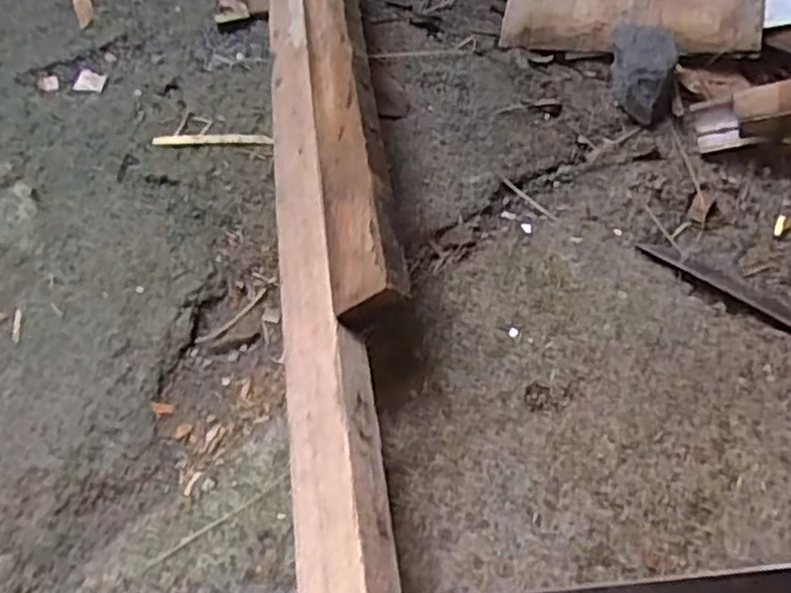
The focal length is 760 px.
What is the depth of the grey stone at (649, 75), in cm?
94.1
